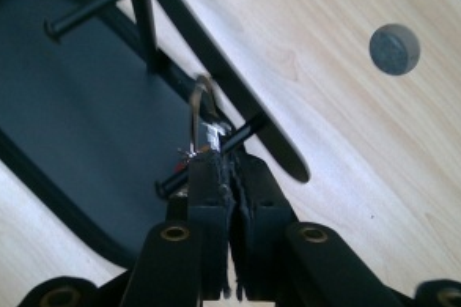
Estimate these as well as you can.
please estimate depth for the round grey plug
About 32.2 cm.

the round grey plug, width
About 4.9 cm.

